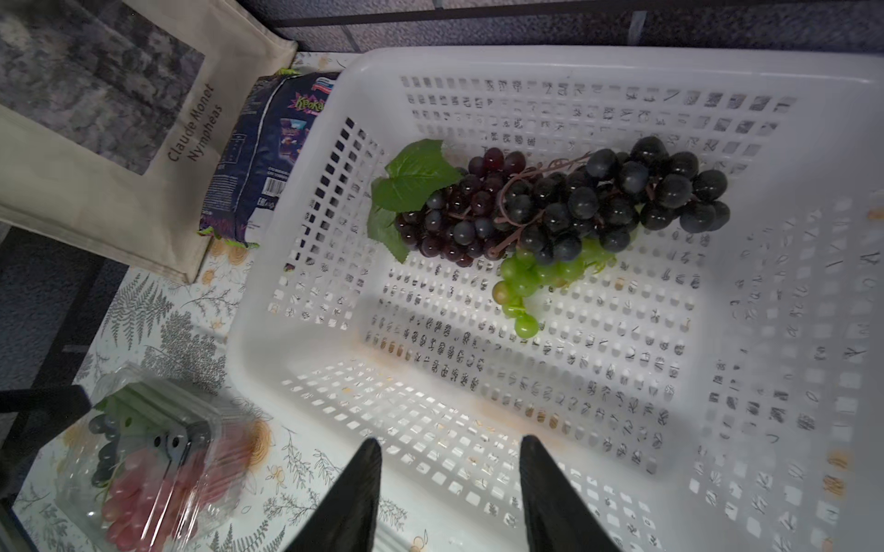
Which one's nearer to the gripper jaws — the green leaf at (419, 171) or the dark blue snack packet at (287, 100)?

the green leaf

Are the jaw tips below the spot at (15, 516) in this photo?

no

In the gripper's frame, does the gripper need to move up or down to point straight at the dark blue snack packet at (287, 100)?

up

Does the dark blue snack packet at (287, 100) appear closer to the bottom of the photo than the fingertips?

no

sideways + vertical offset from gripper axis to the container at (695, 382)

6.7 in right, 2.6 in down

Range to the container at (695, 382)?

8.3 in

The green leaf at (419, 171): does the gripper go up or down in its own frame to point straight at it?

up

